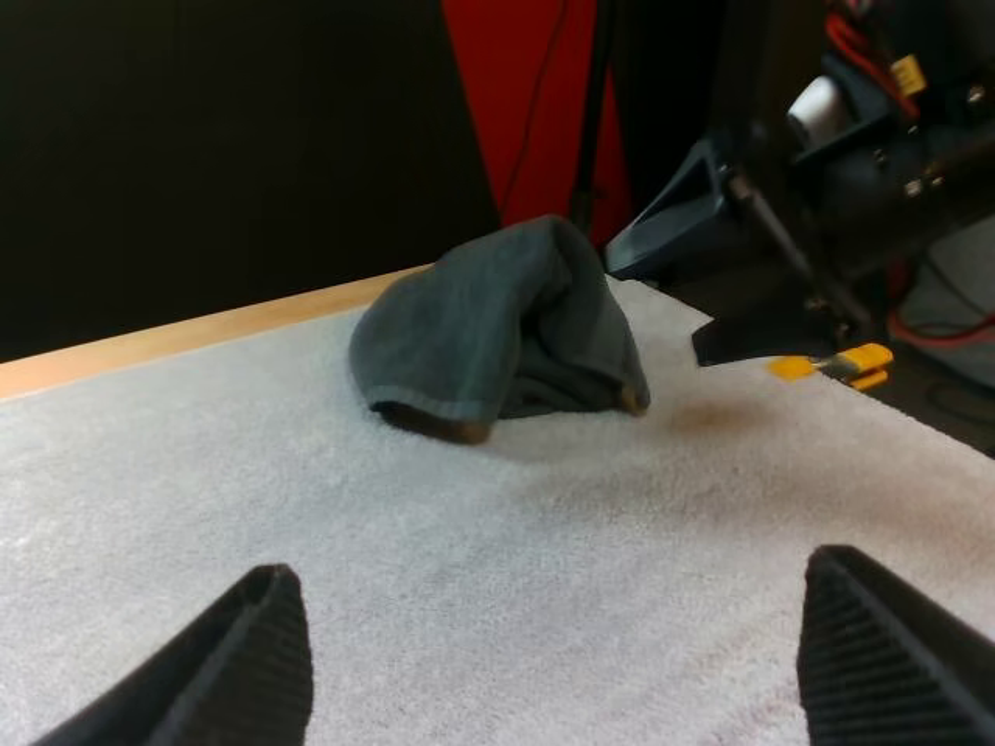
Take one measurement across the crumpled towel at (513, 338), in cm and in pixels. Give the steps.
Physical span ≈ 20.8 cm
Endpoints: (356, 387), (619, 306)
Span in the image = sqrt((619 - 356)^2 + (387 - 306)^2) = 275 px
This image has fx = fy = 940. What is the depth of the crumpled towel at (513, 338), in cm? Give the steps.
Depth = focal length * physical span / span in the image = 940 * 20.8 / 275 = 71.1 cm
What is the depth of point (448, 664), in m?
0.483
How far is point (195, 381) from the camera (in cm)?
70.9
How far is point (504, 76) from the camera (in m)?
1.359
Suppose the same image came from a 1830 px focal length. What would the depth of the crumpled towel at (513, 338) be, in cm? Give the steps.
Depth = focal length * physical span / span in the image = 1830 * 20.8 / 275 = 138.4 cm
